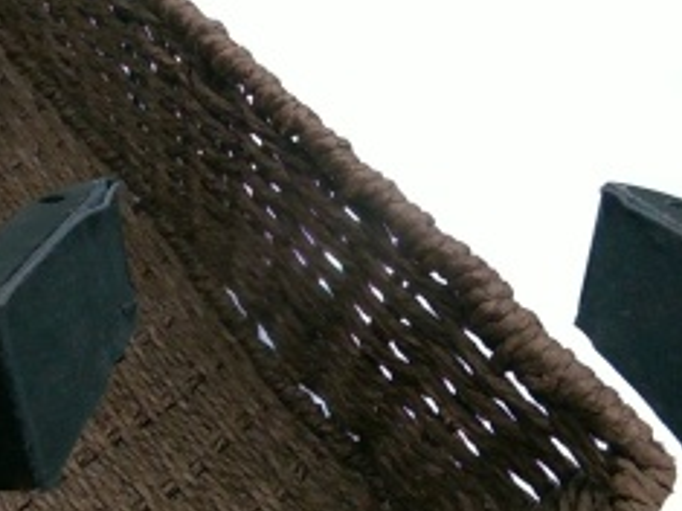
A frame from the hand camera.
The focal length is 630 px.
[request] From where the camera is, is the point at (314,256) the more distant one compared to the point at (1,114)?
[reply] no
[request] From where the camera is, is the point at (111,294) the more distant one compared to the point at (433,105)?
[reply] no
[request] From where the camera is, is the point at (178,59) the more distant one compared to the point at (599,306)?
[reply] yes
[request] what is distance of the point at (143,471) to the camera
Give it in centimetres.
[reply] 20.7 centimeters or so.
